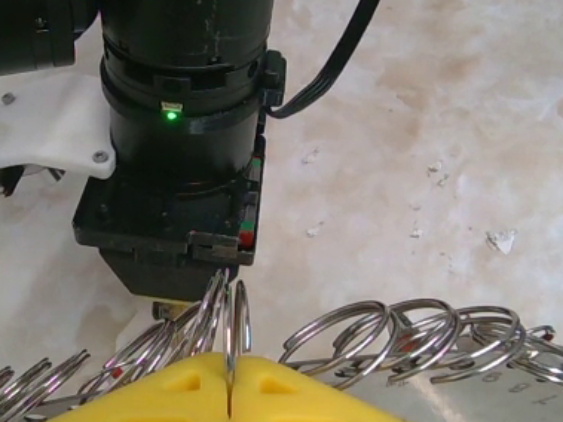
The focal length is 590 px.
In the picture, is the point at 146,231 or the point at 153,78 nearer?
the point at 153,78

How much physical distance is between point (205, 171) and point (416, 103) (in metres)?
0.22

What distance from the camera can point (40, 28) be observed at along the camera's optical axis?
137 mm

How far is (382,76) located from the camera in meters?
0.39

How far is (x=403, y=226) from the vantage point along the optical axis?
1.067 ft

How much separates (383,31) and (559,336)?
23.4 cm

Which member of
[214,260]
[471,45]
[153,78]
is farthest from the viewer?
[471,45]

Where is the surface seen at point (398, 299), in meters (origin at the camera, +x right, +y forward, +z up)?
(0.058, 0.301, -0.044)

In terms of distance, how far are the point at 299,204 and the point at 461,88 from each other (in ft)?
0.44

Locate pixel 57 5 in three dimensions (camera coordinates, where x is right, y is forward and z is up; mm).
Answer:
(-54, 135, 50)

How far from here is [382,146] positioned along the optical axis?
0.36 m

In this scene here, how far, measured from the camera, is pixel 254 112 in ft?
0.62

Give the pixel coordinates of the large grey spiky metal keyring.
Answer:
(431, 335)

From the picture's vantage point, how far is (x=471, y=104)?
0.37m

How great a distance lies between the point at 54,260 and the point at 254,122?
190 millimetres

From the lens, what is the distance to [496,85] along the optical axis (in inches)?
14.92

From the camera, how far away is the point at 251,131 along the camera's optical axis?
0.643ft

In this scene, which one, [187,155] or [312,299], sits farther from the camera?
[312,299]
